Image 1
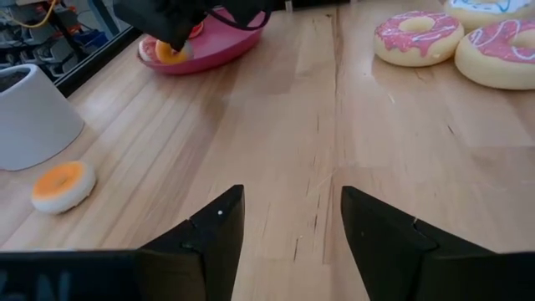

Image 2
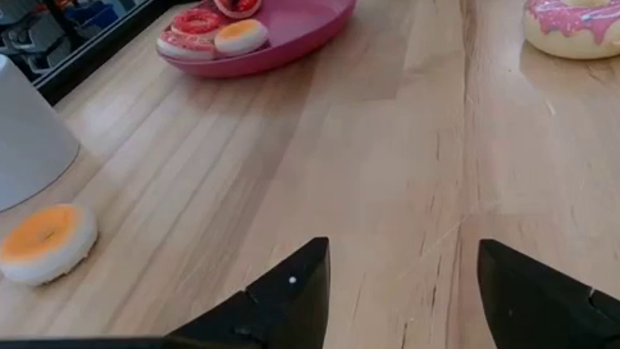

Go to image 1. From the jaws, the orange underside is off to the left as seen in the photo.
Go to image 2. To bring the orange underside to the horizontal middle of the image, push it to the right.
